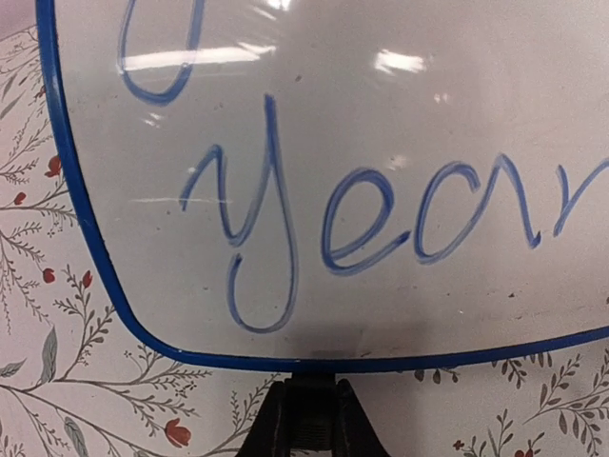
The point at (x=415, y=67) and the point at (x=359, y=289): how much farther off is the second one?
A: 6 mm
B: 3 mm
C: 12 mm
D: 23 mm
D: 23 mm
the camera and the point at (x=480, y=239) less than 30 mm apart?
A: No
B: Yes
A: No
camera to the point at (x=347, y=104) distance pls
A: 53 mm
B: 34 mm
A: 53 mm
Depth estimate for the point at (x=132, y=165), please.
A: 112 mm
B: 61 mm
B: 61 mm
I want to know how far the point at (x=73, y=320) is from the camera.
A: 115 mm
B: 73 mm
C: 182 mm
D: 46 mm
A: 115 mm
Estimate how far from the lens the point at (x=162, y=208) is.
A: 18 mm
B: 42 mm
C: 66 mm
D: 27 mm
C: 66 mm
